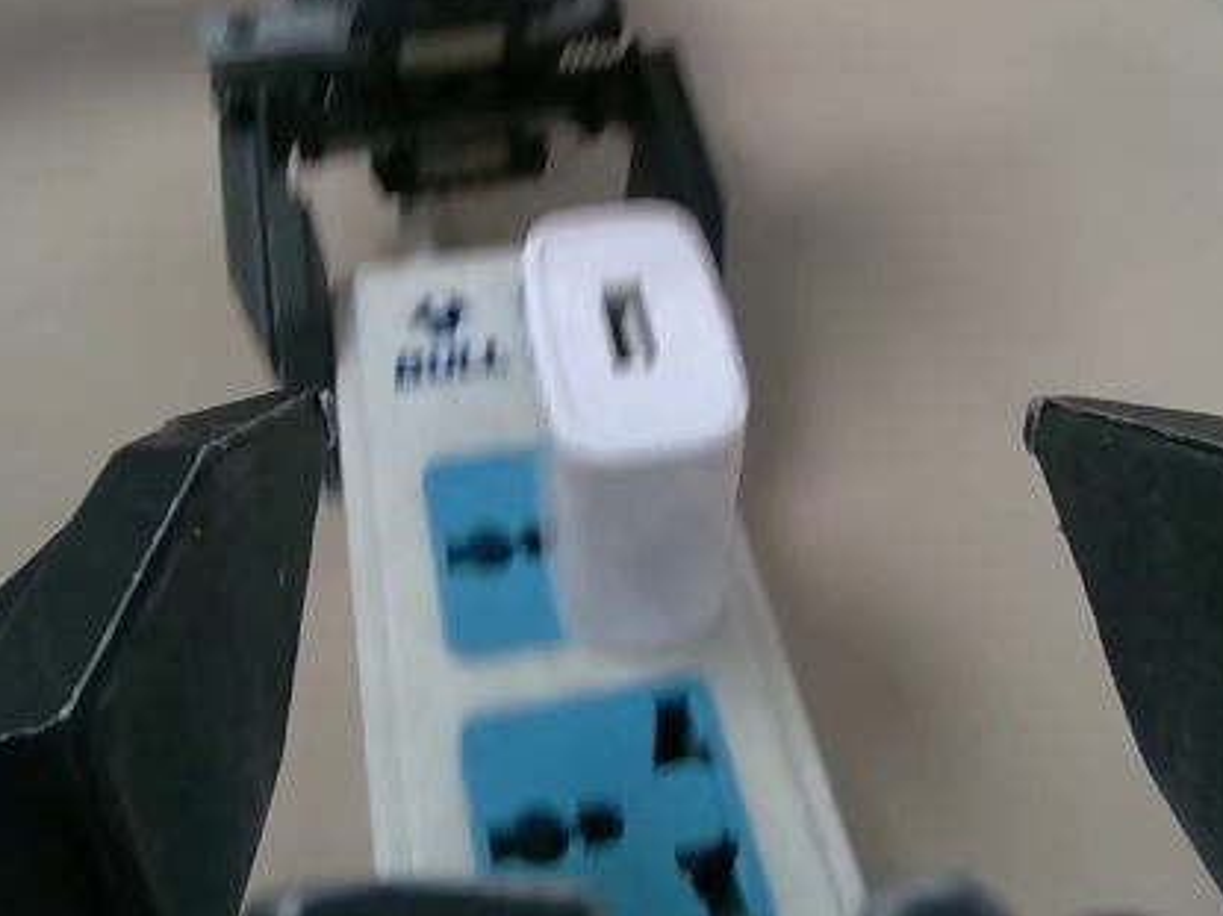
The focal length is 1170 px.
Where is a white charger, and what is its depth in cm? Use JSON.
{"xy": [640, 369], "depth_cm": 14.6}
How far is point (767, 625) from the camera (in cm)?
15.9
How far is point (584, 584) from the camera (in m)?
0.152
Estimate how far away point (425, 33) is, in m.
0.211
